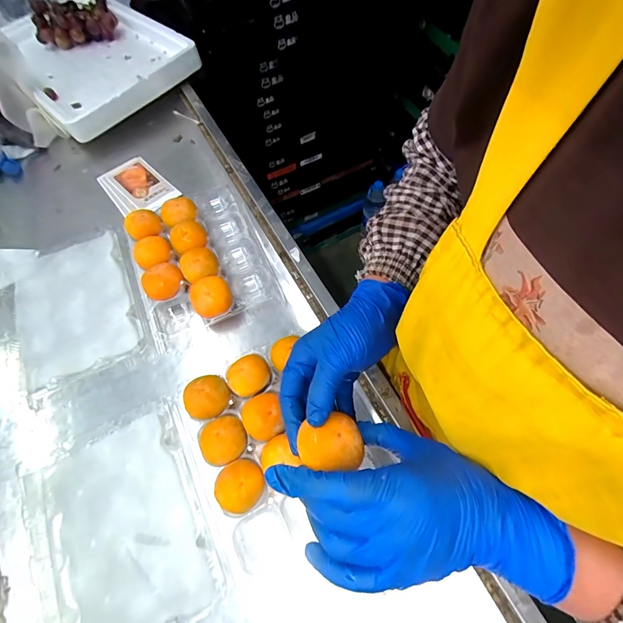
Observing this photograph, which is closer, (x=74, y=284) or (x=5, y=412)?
(x=5, y=412)

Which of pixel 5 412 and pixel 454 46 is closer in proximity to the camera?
pixel 5 412

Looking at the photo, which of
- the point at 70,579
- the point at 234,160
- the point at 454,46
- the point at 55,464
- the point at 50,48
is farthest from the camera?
the point at 454,46

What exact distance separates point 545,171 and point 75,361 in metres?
0.522

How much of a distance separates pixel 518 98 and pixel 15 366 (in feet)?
1.900

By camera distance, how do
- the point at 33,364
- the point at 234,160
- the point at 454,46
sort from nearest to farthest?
the point at 33,364 → the point at 234,160 → the point at 454,46

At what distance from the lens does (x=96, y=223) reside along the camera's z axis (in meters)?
0.547

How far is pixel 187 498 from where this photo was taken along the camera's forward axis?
37.6cm

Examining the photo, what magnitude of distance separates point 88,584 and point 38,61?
32.85 inches

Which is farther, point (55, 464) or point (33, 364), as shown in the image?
point (33, 364)

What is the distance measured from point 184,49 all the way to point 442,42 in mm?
692

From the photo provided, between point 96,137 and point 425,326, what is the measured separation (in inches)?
25.89

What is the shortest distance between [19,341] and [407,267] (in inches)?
19.71

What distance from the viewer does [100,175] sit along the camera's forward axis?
59.0cm

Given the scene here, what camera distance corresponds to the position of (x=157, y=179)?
22.99 inches

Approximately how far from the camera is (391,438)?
259 millimetres

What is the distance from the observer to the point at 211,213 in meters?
0.560

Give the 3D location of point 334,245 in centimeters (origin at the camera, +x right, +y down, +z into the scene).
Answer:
(10.2, -28.6, 151.6)

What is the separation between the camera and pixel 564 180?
0.140m

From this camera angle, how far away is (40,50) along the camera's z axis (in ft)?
2.224

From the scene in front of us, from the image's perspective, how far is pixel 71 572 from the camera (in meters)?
0.359

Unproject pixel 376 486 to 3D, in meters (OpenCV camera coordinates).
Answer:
(0.038, 0.102, 0.204)

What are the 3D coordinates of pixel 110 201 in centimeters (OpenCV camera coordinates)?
(-31.6, -17.4, 56.5)
